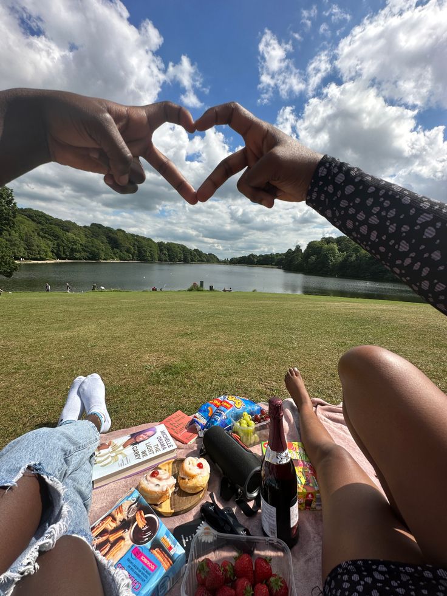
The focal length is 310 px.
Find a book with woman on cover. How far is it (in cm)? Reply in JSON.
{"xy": [132, 454], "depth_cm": 79.7}
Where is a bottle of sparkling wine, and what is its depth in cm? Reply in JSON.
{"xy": [279, 482], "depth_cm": 60.3}
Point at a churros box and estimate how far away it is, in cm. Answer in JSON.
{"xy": [139, 545], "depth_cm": 56.3}
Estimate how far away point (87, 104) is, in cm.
57.9
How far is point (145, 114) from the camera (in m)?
0.652
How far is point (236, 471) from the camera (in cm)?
69.9
